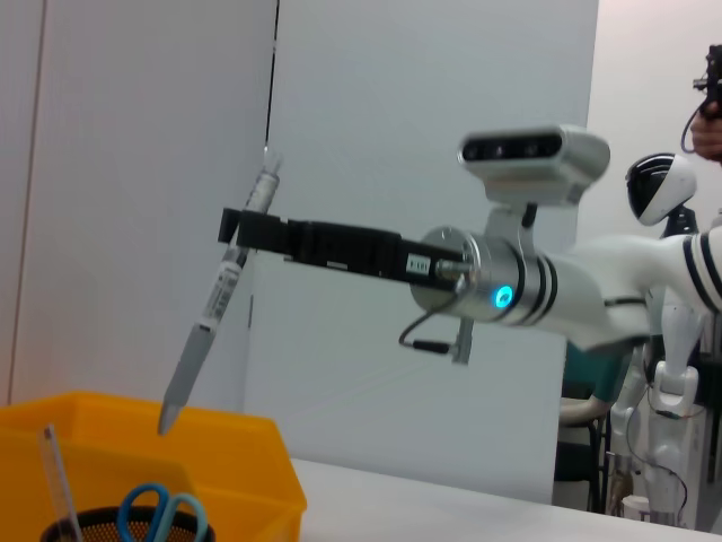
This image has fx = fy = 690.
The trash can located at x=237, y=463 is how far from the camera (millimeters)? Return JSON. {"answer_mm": 538}
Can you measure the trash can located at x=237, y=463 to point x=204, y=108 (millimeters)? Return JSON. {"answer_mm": 400}
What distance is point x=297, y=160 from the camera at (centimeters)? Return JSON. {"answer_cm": 90.1}
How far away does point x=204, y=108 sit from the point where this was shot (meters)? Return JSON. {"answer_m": 0.755}
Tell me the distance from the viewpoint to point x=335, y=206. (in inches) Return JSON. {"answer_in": 34.9}
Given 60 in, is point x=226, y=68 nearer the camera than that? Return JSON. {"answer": true}
